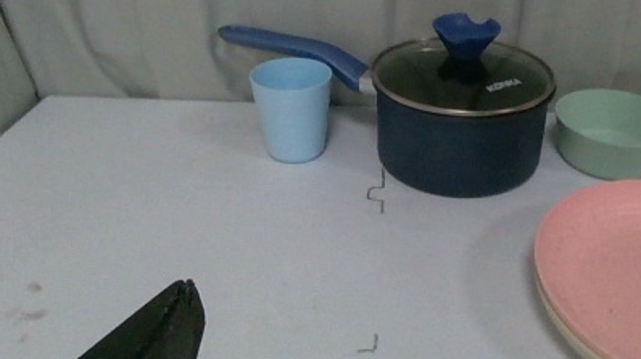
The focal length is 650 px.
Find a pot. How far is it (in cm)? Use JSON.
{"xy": [453, 119], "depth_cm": 53.2}
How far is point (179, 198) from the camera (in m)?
0.574
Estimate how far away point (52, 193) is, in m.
0.577
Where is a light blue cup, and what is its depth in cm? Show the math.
Location: (303, 115)
Edge pixels: (290, 58), (290, 161)
Size in pixels = 161 - 58 = 103 px
Physical size ≈ 10.4 cm
Distance from the camera = focal length × physical size / size in pixels = 650 × 10.4 / 103 = 65.6 cm
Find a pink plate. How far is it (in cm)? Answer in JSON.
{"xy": [640, 259], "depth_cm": 49.1}
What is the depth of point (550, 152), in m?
0.656
